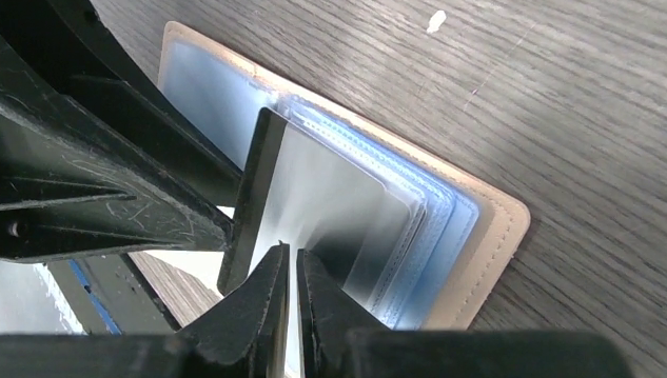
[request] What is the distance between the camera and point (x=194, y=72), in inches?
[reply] That's 7.2 inches.
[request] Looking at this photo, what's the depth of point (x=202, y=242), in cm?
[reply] 15.2 centimeters or so.
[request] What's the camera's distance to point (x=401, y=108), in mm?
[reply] Approximately 131 millimeters.
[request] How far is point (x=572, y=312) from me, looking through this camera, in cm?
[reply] The camera is 11.1 centimeters from point (x=572, y=312).
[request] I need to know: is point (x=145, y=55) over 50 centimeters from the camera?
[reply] nope
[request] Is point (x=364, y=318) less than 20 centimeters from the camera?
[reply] yep
